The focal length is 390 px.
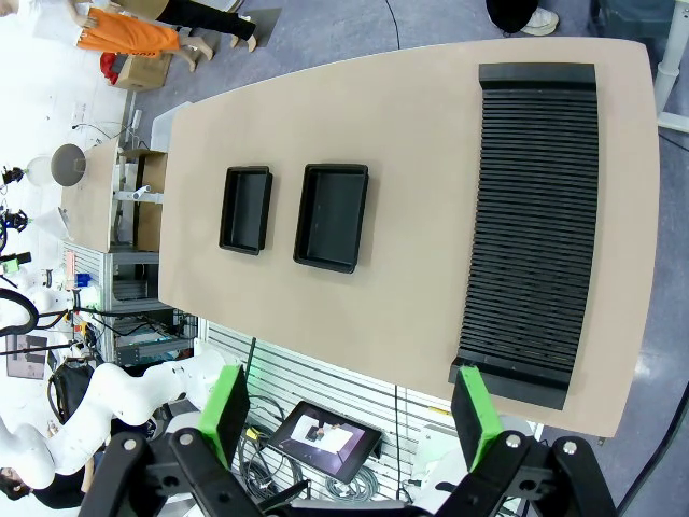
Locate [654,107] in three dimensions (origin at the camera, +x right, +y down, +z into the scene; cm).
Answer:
(44.4, -23.2, 38.7)

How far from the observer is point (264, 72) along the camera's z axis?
203.7cm

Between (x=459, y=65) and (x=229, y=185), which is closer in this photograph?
(x=459, y=65)

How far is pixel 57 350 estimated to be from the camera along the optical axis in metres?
2.186

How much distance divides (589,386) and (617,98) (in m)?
0.419

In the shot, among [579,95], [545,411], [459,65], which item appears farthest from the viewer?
[459,65]

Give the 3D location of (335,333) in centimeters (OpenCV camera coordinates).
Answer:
(-1.7, 12.2, 72.3)

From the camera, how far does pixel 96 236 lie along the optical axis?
1785 mm

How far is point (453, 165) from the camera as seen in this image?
0.580 m

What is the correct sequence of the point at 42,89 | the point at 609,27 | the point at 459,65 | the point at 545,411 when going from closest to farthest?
the point at 545,411 < the point at 459,65 < the point at 609,27 < the point at 42,89

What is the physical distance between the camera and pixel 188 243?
3.277 ft

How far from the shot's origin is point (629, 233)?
1.402ft

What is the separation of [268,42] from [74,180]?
1.427 meters

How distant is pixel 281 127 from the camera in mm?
789

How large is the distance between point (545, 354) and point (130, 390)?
2.977 feet

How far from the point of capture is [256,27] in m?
2.089

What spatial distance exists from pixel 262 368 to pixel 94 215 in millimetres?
1492

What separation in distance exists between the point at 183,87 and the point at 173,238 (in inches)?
84.50

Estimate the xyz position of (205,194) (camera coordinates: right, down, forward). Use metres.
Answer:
(-0.363, -0.194, 0.948)

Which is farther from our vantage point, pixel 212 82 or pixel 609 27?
pixel 212 82

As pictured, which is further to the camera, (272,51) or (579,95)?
(272,51)

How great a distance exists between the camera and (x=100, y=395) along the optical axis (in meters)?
0.815

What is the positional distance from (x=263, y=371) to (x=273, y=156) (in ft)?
1.925
